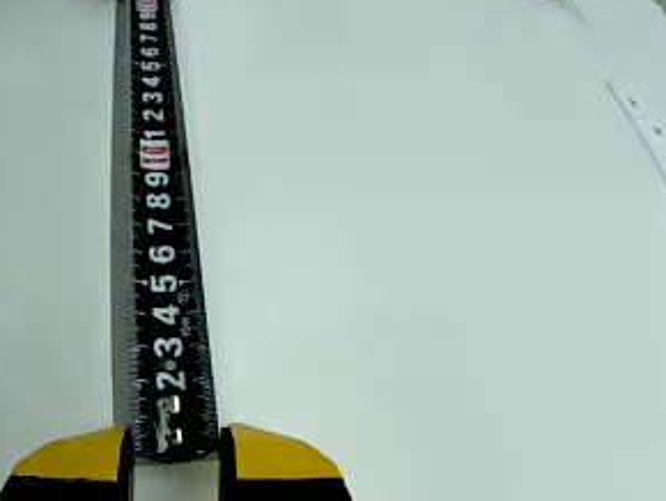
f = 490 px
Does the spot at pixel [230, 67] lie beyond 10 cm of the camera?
Yes
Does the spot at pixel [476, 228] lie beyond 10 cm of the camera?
Yes
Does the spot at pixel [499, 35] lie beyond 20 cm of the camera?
Yes
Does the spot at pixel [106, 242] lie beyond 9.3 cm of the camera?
Yes
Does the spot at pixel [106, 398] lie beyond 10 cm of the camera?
Yes
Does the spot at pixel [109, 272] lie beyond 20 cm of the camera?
No
